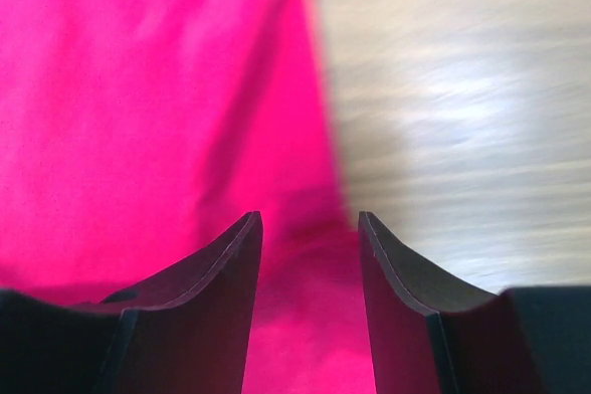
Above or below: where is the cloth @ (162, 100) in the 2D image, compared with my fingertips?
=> above
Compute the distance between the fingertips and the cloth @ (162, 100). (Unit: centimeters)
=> 8.7cm
